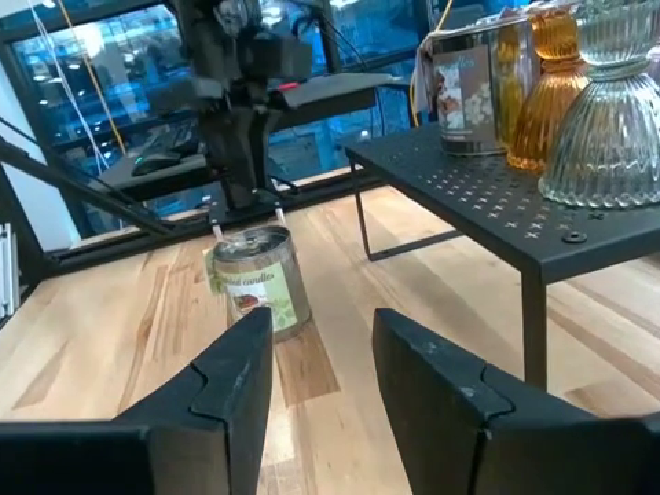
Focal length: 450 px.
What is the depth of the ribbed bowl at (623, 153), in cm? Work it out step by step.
Actual size ≈ 6.0 cm
Opposite edges: (602, 82), (624, 207)
Apparent size = sqrt((624 - 602)^2 + (207 - 82)^2) = 127 px
Depth = focal length * actual size / apparent size = 450 * 6.0 / 127 = 21.3 cm
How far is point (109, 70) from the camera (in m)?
3.139
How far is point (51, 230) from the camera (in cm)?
291.7
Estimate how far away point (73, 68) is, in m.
3.118
